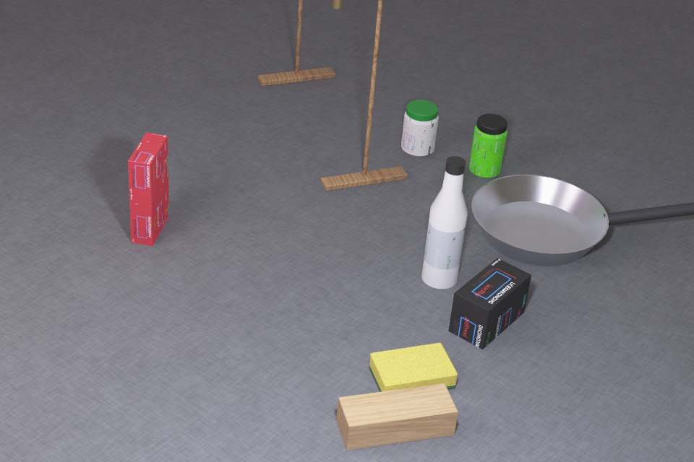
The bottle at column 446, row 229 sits 1.99 m from the camera.
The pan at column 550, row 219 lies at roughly 2.24 m from the camera.
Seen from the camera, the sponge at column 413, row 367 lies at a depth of 1.85 m.
